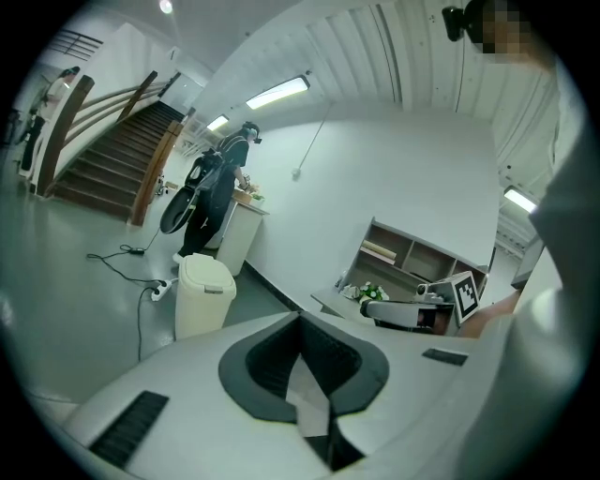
[request] Work out whether the spot at pixel 253,266 or the bin near 203,295 is the more distant one.
[reply] spot at pixel 253,266
[request] Please tell me the depth of the spot at pixel 199,141 as seen from the camera. I need it in feet. Leave out the unit.
[reply] 14.1
[request] camera to the spot at pixel 367,181 distance pls
I need it in feet. Leave out the unit.
[reply] 3.8
